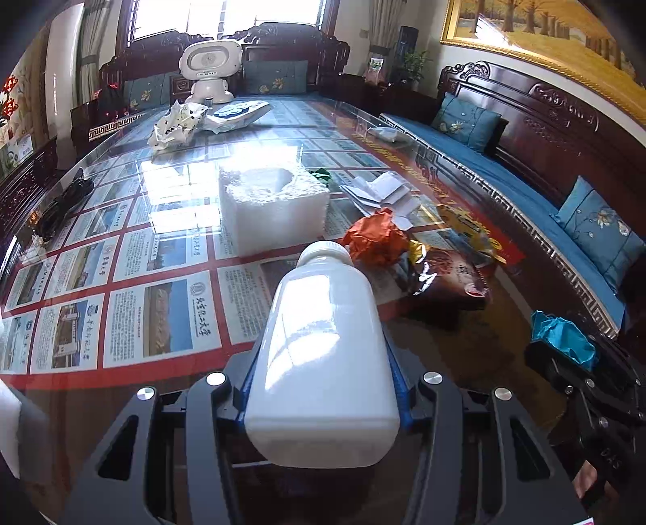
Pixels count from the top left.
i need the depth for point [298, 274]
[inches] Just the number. 5.0
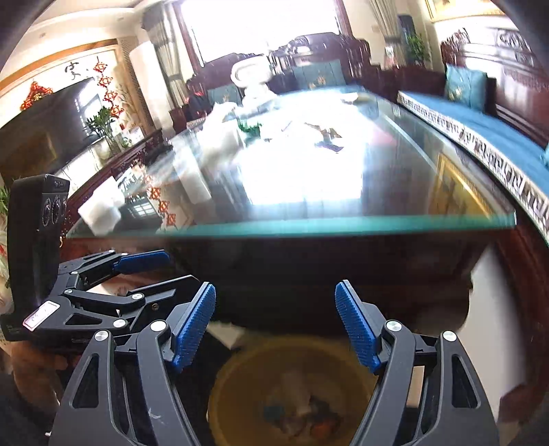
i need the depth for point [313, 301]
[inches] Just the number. 11.4
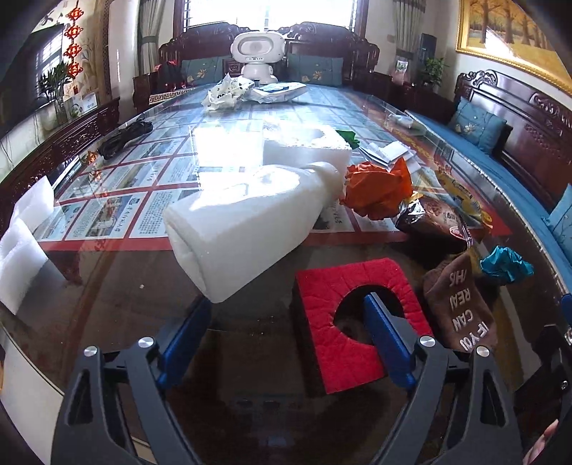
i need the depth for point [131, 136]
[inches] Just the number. 11.8
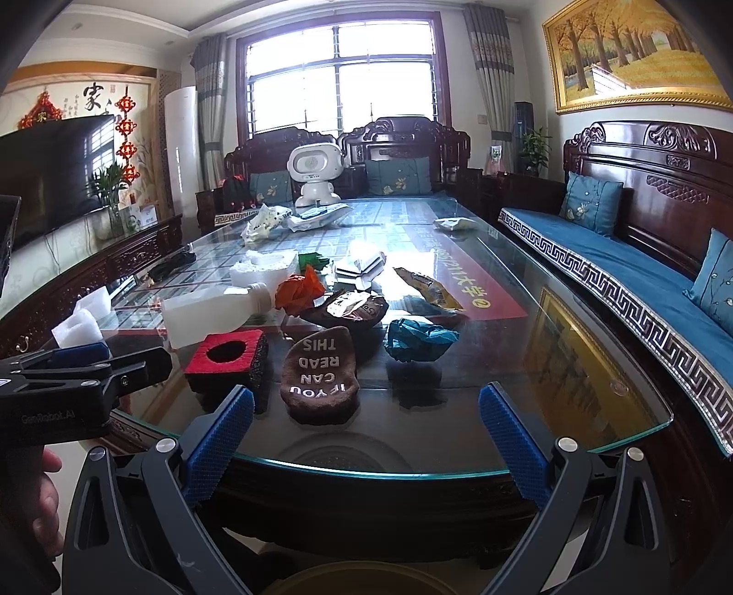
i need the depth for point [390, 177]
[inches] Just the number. 81.4
